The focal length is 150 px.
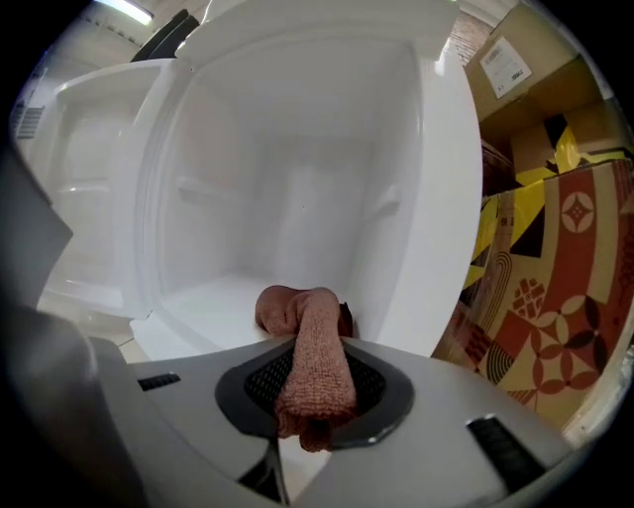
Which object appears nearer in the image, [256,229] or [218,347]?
[218,347]

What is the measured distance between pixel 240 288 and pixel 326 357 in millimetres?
190

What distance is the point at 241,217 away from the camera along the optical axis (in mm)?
234

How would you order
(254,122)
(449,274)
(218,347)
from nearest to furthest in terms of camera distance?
(449,274) < (218,347) < (254,122)

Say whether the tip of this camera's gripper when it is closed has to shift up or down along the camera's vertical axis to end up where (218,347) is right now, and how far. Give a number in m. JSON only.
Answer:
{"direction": "down", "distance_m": 0.038}

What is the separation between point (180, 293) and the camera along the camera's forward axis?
15.5 cm

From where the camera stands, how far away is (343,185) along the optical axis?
0.221 metres

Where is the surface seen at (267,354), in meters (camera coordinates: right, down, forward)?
(-0.026, 0.053, 0.067)

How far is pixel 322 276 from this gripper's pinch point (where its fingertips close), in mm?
140

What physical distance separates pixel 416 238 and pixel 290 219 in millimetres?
209

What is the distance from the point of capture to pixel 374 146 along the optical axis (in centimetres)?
19.5

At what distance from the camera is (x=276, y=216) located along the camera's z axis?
24.7cm

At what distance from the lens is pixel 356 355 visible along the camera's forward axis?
0.070m

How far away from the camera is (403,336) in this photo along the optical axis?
0.071m

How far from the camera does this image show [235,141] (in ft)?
0.578

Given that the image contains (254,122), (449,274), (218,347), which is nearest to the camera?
(449,274)

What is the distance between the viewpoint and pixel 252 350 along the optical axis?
0.227 feet

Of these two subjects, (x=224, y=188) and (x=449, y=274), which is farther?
(x=224, y=188)

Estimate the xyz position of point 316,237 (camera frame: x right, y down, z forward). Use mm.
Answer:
(-2, -26, 240)

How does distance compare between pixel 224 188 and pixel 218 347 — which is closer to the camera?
pixel 218 347

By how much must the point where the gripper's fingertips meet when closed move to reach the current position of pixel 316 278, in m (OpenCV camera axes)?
(0.005, -0.012, 0.141)

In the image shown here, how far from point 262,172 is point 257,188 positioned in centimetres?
3.0

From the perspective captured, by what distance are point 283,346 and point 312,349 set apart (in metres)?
0.019

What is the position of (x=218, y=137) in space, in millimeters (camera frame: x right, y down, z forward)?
(-135, -157, 150)

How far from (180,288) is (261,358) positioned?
0.181 m

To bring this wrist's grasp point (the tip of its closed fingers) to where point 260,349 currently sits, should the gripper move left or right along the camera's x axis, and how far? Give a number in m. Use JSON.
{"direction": "left", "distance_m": 0.025}

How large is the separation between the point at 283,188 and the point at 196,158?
0.453 ft
